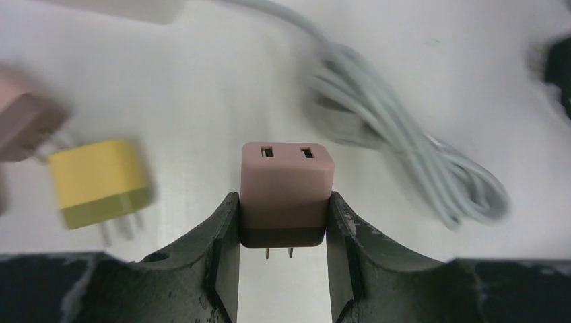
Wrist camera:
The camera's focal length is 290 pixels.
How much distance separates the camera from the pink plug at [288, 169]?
11.8 cm from the camera.
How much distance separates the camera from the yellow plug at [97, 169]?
16.3 cm from the camera.
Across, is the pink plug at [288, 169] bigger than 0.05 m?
No
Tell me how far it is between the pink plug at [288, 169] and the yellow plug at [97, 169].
11.7 cm
